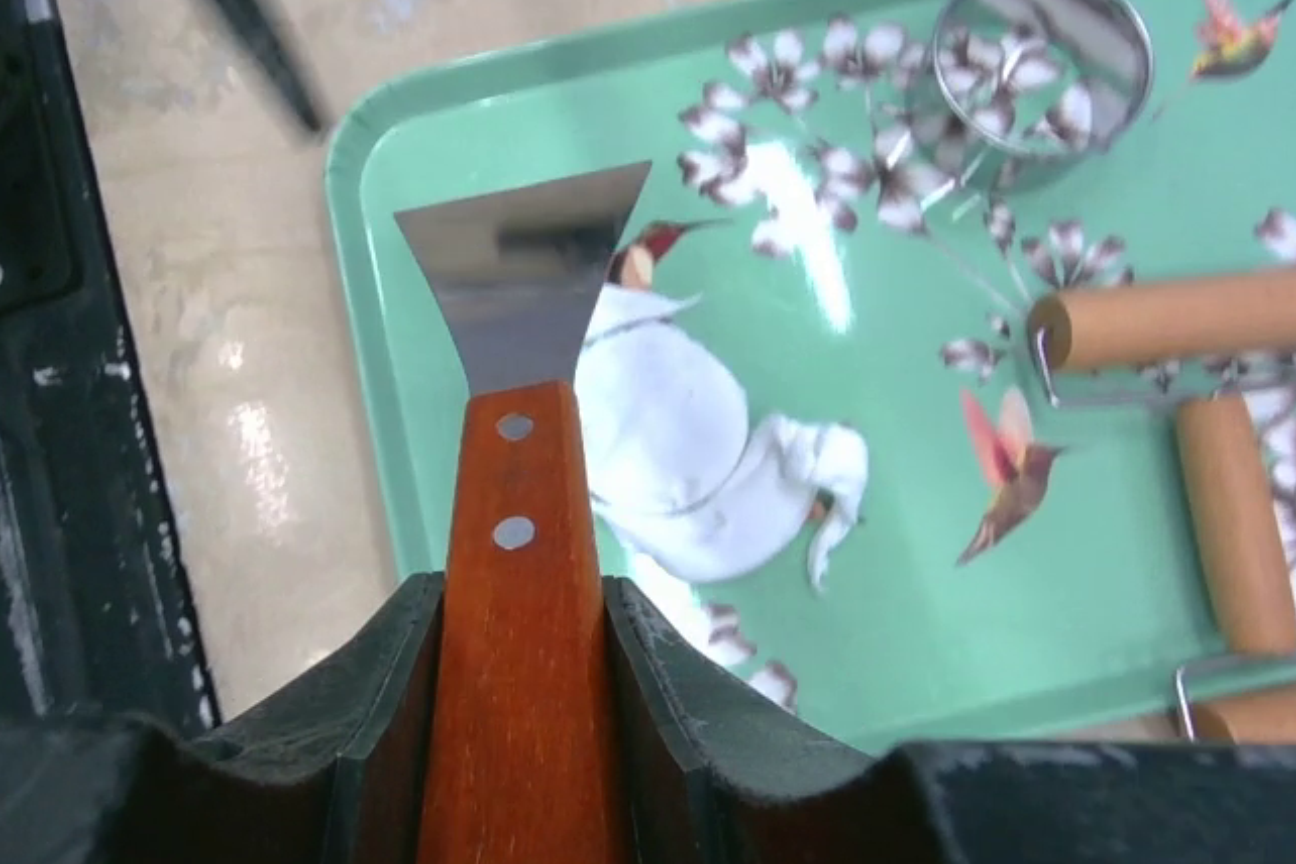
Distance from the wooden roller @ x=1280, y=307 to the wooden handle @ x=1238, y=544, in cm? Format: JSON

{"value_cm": 8.8}

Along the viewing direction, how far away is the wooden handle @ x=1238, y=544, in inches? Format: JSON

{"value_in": 12.2}

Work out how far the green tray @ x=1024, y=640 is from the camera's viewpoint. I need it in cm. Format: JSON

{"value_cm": 33.0}

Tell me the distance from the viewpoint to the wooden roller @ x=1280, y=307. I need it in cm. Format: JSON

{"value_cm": 31.6}

